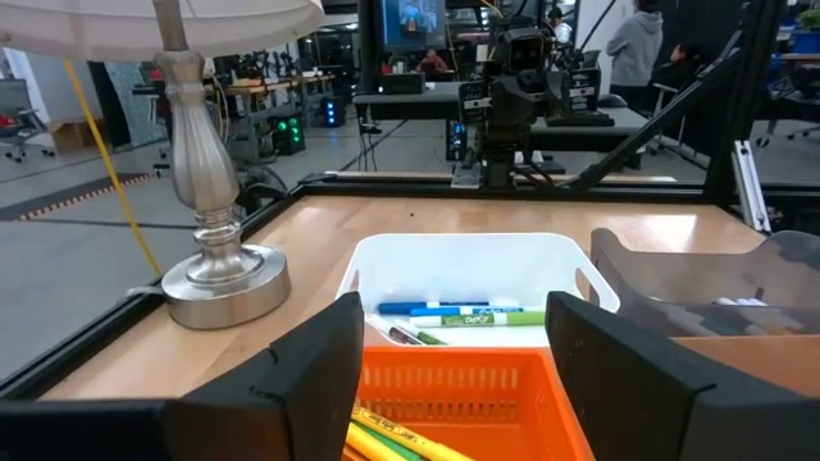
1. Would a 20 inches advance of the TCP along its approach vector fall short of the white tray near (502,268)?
no
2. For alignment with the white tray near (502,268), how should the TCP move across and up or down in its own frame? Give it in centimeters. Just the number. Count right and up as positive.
(7.4, -11.1)
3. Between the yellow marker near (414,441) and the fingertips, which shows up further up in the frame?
the fingertips
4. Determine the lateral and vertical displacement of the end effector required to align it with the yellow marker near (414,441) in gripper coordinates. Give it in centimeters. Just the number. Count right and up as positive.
(-1.0, -14.7)
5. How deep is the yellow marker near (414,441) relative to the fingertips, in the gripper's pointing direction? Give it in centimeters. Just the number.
9.5
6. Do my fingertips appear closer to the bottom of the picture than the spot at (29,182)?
yes
